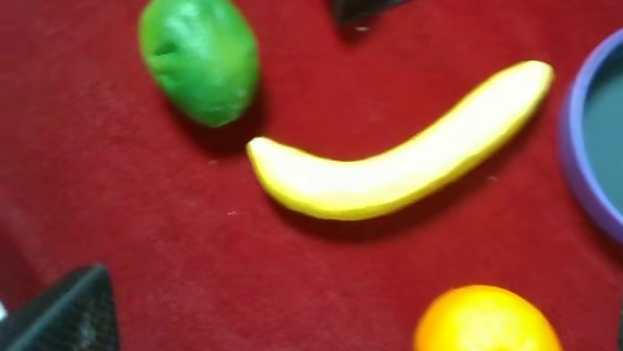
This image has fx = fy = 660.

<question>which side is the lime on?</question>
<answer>Left.</answer>
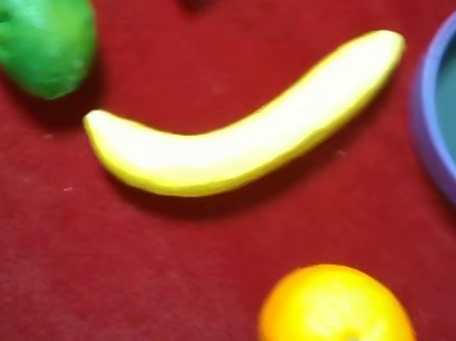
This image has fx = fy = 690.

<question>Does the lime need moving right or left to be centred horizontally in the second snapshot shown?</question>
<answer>Right.</answer>
